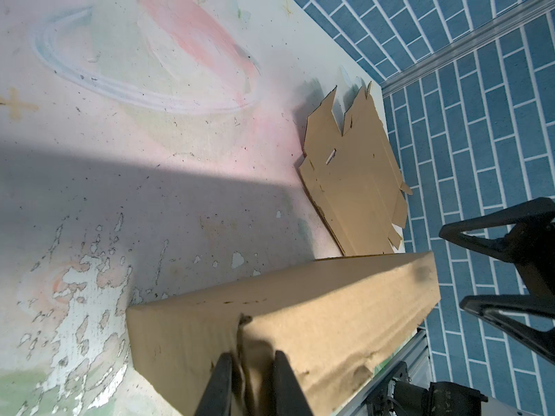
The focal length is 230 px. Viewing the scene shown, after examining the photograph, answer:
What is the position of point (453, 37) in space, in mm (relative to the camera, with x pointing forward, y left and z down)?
(735, -467, -425)

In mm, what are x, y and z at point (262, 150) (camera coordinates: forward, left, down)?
(351, 26, -77)

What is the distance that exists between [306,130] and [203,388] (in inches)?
14.55

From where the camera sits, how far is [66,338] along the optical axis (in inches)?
5.97

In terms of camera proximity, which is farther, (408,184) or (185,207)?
(408,184)

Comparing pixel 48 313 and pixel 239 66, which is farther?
pixel 239 66

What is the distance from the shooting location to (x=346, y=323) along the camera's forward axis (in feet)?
0.44

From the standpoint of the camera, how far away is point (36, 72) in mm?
172

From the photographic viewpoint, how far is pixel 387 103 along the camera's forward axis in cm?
88.0

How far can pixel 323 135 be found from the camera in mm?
488

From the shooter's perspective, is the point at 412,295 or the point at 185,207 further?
the point at 185,207

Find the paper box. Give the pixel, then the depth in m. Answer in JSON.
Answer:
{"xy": [322, 306], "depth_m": 0.122}

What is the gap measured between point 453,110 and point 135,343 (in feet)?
3.02

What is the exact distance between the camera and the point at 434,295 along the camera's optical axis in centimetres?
26.4

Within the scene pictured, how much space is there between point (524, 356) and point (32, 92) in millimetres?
998

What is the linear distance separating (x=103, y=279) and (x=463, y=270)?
0.85 meters

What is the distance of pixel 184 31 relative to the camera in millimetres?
287

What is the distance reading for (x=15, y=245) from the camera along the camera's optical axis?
0.469 ft
